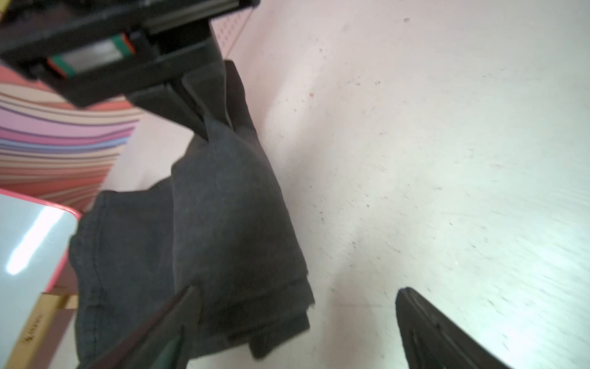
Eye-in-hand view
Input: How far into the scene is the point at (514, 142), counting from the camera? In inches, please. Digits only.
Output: 6.2
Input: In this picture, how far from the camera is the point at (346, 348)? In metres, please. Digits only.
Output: 0.164
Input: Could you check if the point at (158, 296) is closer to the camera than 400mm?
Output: yes
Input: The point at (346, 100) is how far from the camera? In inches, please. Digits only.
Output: 9.0
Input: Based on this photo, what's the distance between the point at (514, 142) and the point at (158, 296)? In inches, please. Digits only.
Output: 14.1
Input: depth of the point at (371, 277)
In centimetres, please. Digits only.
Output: 17.0
